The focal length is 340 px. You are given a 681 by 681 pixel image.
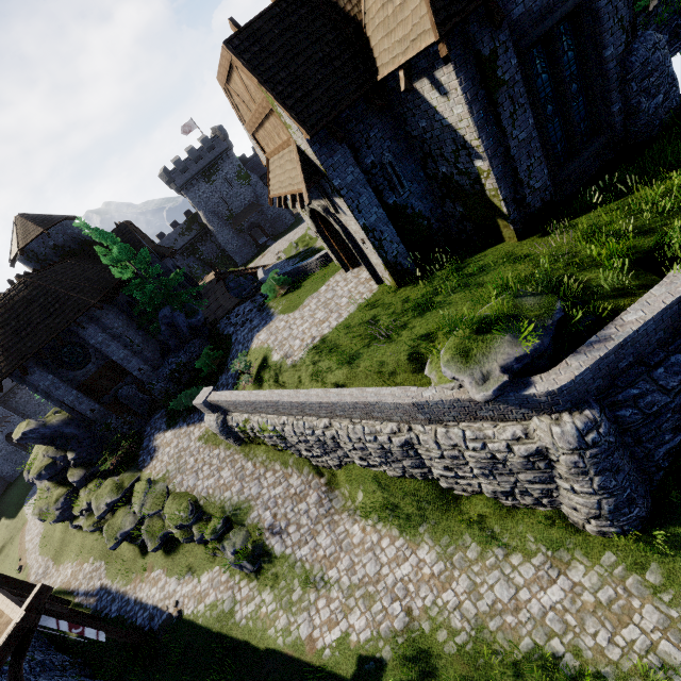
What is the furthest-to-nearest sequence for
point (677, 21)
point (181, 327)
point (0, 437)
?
1. point (0, 437)
2. point (181, 327)
3. point (677, 21)

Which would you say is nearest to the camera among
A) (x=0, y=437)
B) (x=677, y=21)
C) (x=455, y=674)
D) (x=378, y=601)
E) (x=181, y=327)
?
(x=455, y=674)

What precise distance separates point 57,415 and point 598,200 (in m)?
29.5

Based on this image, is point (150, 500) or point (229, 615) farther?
point (150, 500)

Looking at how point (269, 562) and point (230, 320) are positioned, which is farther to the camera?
point (230, 320)

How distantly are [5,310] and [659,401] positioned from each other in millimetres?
28334

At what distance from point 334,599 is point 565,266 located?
11971mm

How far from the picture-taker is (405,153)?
1143cm

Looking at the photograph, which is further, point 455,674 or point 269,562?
point 269,562

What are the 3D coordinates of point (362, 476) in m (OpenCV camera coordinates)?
(0.79, 4.90, 12.30)

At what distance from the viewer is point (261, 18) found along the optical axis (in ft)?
32.8

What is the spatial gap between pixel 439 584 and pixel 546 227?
10940 millimetres

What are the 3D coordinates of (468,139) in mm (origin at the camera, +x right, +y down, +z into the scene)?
(3501, -5476, 9297)

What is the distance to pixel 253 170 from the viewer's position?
2221 inches

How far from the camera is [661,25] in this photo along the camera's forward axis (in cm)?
1120

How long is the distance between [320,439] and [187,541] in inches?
351

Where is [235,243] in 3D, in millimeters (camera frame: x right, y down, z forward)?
(-17064, -15852, 55438)

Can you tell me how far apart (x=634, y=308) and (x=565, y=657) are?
7.71m

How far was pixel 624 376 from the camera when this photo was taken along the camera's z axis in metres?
7.19

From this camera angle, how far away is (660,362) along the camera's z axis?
7.09 m

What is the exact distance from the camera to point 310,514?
1330 centimetres

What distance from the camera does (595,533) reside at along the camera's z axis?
8273 mm

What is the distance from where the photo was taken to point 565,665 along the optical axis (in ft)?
24.2
